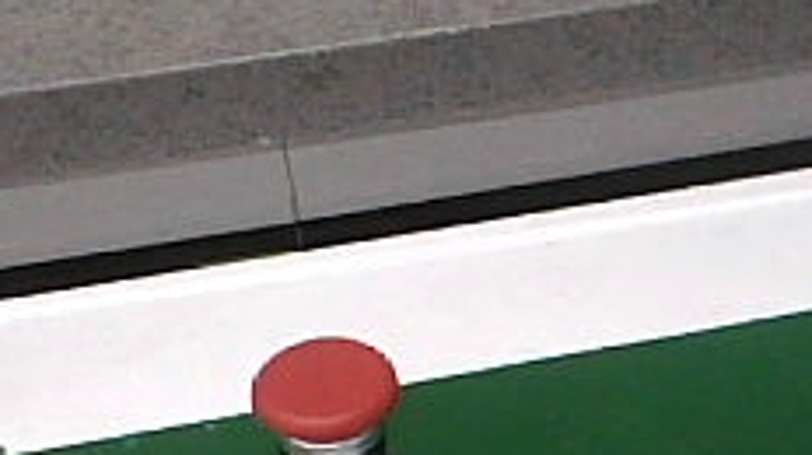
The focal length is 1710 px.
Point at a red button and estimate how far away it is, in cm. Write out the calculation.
Position in the image: (330, 386)
Edge pixels: (253, 392), (397, 392)
Size in pixels = 397 - 253 = 144 px
Real size ~ 3.6 cm
Depth = focal length * real size / size in pixels = 1710 * 3.6 / 144 = 42.8 cm
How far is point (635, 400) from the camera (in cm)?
53.3
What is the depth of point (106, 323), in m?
0.70
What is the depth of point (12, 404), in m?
0.66
